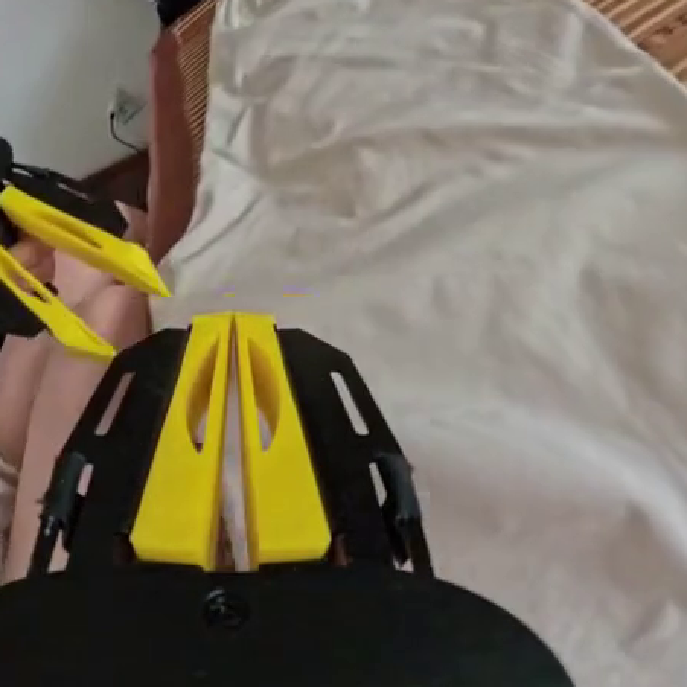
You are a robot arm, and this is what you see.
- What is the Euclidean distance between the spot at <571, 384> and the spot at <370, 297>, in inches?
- 3.4 inches
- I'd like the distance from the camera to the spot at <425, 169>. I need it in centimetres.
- 19.0 centimetres
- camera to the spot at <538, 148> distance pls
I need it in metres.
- 0.169 metres
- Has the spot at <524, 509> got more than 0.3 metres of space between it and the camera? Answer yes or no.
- no
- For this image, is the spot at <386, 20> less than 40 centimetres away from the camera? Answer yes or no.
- yes
